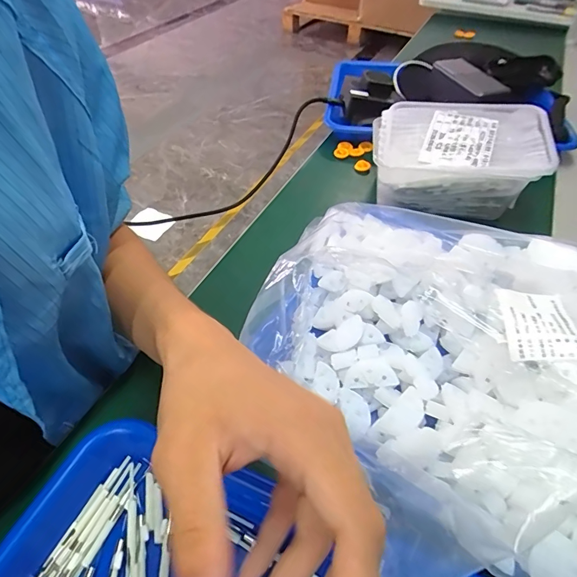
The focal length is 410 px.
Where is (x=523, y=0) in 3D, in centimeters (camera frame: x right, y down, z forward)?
(52.3, -64.0, 90.3)

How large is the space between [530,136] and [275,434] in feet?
1.429

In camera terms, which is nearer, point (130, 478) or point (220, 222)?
point (130, 478)

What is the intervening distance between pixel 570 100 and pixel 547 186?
296 mm

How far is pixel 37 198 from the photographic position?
0.194 metres

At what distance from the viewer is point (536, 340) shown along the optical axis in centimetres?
23.8

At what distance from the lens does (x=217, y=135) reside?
186.6 centimetres

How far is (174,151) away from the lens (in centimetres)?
177.2

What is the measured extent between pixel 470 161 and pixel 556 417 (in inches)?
11.40

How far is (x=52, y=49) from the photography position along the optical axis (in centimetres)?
20.5

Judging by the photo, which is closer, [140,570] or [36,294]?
[36,294]

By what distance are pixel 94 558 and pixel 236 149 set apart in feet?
5.819

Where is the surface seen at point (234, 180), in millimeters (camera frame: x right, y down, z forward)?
(-215, -431, 1620)

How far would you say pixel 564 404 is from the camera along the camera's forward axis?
0.218m

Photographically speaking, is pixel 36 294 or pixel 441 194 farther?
pixel 441 194

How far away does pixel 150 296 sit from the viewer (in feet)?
0.853

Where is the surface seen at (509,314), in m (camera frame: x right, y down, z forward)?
(0.138, 0.016, 0.253)

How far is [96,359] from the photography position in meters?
0.276

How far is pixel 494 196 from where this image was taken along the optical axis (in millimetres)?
427

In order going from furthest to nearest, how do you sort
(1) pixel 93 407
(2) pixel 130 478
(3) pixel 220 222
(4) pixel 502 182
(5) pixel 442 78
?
(3) pixel 220 222
(5) pixel 442 78
(4) pixel 502 182
(1) pixel 93 407
(2) pixel 130 478

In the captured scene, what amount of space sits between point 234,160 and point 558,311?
1.705m

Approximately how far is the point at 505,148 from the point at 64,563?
0.513 m

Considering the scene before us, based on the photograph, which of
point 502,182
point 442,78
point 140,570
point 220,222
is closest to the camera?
point 140,570
